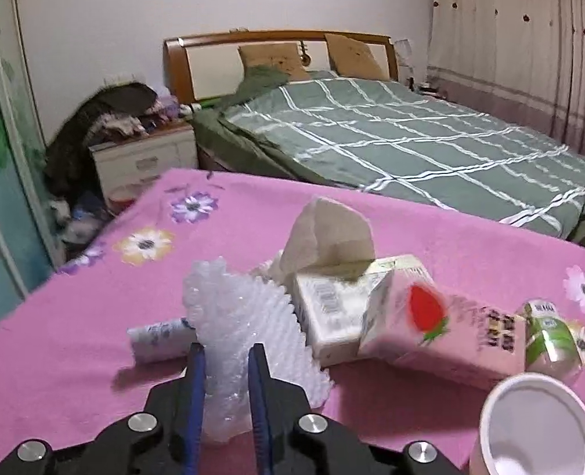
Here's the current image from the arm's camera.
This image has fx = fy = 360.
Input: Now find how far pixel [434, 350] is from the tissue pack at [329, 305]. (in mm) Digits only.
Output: 89
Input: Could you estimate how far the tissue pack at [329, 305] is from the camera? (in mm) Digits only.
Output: 259
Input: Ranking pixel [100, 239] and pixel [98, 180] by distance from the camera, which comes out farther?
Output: pixel [98, 180]
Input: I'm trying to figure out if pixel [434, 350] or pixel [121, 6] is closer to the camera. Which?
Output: pixel [434, 350]
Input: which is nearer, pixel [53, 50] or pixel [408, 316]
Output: pixel [408, 316]
